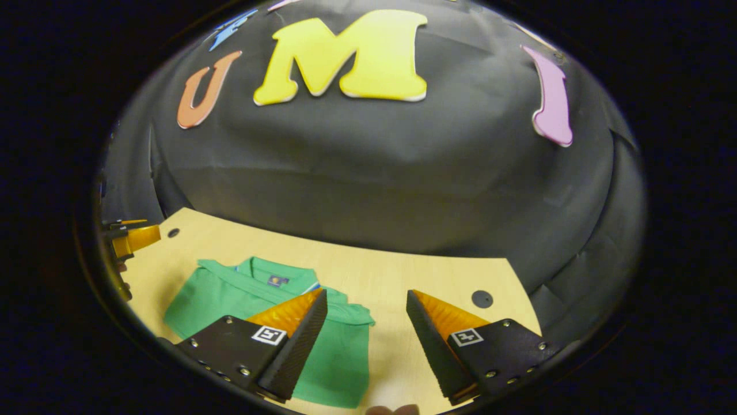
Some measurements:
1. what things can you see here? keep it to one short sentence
there's a green shirt on a light wooden table, black and orange gripper fingers, and colorful letters on a black backdrop.
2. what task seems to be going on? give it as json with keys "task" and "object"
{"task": "probably folding or handling clothing", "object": "green shirt"}
3. I'm wondering how far the point @ <414, 276> is from the shirt @ <230, 294>. Measure in cm. Tell me briefly.
Straight-line distance, the shirt @ <230, 294> to the point @ <414, 276>: 36.6 cm.
4. I'm wondering how far point <338, 349> is from point <240, 105>. Measure in cm. Use a full sentence.
A string stretched from point <240, 105> to point <338, 349> would measure 56.6 cm.
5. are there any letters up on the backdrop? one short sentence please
yes, there are big colorful letters on it.
6. Distance from camera: which is greater, the point @ <414, 276> or the shirt @ <230, 294>? Use a full sentence.
Ranking the point @ <414, 276> and the shirt @ <230, 294> by depth, the farther comes out as the point @ <414, 276>.
